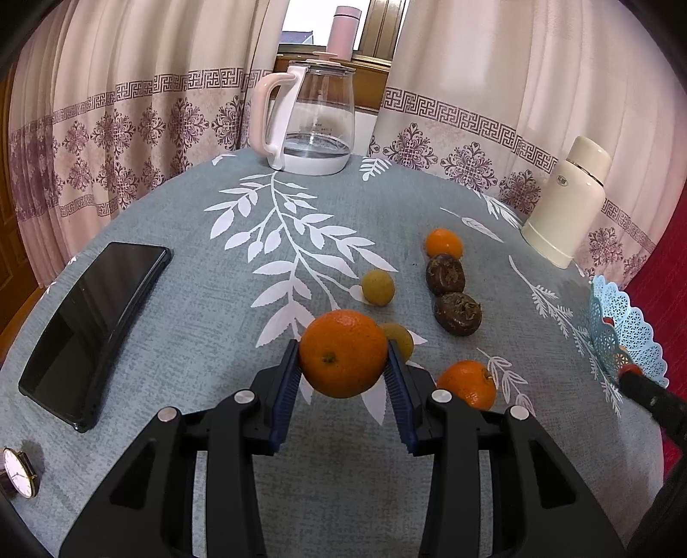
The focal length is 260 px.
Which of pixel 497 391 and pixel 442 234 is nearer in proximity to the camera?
pixel 497 391

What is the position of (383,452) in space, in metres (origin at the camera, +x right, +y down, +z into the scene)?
(0.023, 0.091, 0.119)

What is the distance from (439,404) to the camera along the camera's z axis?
7.2 centimetres

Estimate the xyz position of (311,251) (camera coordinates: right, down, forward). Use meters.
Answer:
(-0.027, -0.028, 0.241)

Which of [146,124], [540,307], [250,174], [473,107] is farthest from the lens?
[146,124]

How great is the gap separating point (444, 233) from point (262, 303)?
0.637 feet

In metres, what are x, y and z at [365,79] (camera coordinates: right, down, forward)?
(0.056, -0.463, 0.473)

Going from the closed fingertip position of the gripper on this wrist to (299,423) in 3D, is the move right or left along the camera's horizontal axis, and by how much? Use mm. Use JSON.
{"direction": "left", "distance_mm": 21}

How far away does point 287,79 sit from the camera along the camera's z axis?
282 mm

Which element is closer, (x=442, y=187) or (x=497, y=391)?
(x=497, y=391)

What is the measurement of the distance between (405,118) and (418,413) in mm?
571

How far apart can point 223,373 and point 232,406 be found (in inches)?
2.84

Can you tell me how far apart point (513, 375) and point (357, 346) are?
15.9cm

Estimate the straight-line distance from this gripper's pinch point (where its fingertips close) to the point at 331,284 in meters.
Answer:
0.088

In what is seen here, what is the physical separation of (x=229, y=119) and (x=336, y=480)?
25.78 inches

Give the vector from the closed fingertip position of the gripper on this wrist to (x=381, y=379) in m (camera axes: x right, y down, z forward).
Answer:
(0.026, 0.026, 0.026)

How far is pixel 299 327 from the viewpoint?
0.174 metres

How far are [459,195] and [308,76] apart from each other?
1.128ft

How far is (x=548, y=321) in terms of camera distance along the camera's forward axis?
0.232 meters

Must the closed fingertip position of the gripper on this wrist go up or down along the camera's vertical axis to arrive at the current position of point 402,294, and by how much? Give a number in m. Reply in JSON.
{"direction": "up", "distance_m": 0.024}

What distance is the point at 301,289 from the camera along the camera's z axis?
0.200 meters

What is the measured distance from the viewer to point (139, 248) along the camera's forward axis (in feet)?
0.592

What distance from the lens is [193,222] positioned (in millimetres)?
232

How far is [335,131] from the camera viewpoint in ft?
1.290

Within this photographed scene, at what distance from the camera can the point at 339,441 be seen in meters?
0.121

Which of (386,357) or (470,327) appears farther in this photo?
(470,327)

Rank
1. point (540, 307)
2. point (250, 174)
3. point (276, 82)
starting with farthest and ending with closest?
point (250, 174), point (276, 82), point (540, 307)
